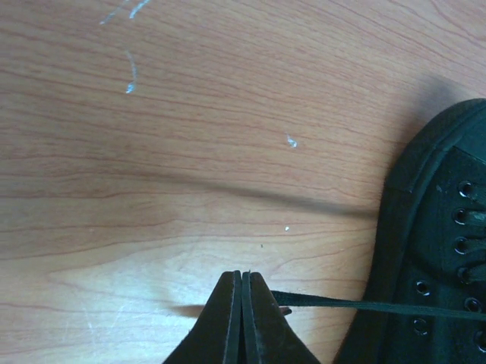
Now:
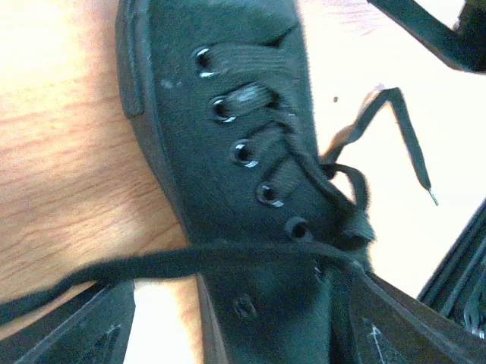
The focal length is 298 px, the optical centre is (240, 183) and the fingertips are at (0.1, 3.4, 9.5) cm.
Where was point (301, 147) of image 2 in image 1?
out of view
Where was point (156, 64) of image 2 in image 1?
[437, 175]
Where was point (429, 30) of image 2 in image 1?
out of view
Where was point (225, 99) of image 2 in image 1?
[466, 212]
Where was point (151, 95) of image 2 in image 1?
[423, 188]
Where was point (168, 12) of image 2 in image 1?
[461, 157]
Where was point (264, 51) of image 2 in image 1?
out of view
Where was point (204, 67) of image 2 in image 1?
[463, 191]
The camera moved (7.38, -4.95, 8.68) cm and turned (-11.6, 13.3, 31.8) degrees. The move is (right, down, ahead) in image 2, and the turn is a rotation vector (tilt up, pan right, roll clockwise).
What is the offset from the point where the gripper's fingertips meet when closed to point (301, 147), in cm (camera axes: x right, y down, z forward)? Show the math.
In image 1: out of view, so can't triangulate
Depth ≈ 10.8 cm
Right of the camera = (x - centre x) * depth / focal length = (301 - 240) * 10.8 / 298 = 2.2 cm
Down from the camera = (y - centre y) * depth / focal length = (147 - 183) * 10.8 / 298 = -1.3 cm
Offset = (right, down, depth) - fingertips = (2.2, -1.3, 10.8) - (0.1, 3.4, 9.5) = (2.1, -4.7, 1.3) cm
Between the fingers? no
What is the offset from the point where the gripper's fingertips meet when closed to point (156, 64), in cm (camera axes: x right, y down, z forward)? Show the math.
In image 1: (437, 175)
Lens distortion: small
With the camera's turn undone = (437, 175) rotated by (11.6, -13.3, -31.8) degrees = (314, 40)
Shift in x = 314 - 156 = 158 px
Pixels from centre = 314 - 240 = 74 px
Depth = (focal length * move right - pixels from centre * move ahead) / shift = (298 * 7.38 - 74 * 8.68) / 158 = (2199.24 - 642.32) / 158 = 1556.92 / 158 = 9.9 cm
Right of the camera = (x - centre x) * depth / focal length = (156 - 240) * 9.9 / 298 = -2.8 cm
Down from the camera = (y - centre y) * depth / focal length = (64 - 183) * 9.9 / 298 = -4.0 cm
Offset = (right, down, depth) - fingertips = (-2.8, -4.0, 9.9) - (0.1, 3.4, 9.5) = (-2.9, -7.4, 0.4) cm
Between the fingers? no
